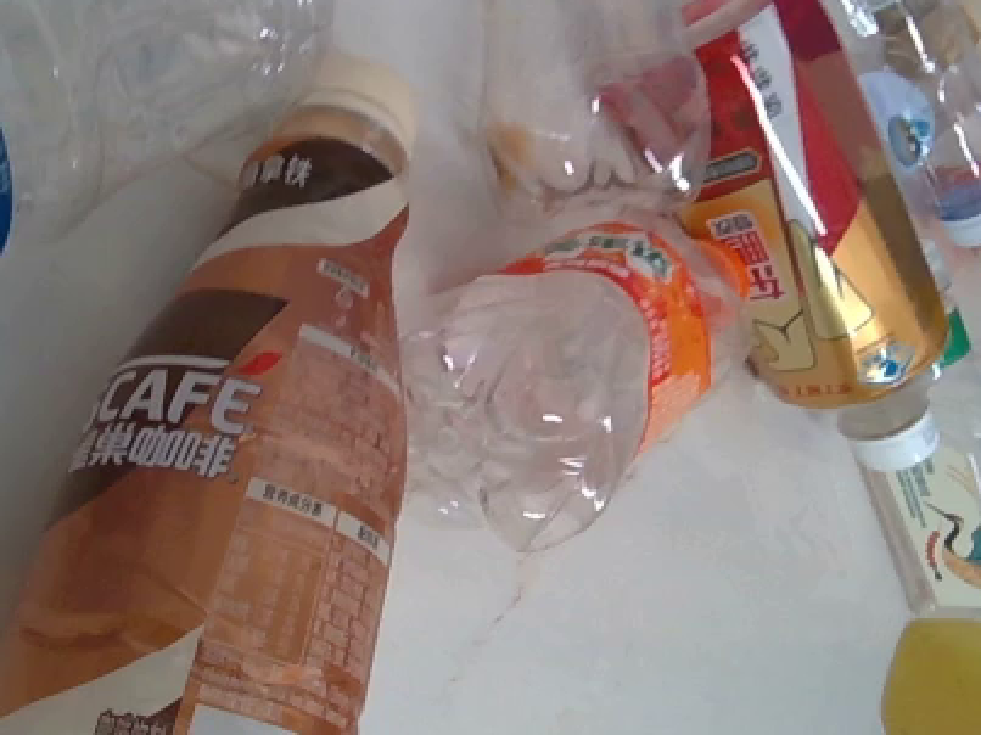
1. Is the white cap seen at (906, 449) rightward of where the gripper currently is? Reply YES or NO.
YES.
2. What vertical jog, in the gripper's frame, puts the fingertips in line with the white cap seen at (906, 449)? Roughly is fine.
Down: 0.12 meters.
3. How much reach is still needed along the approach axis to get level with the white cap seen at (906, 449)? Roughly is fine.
0.22 meters.
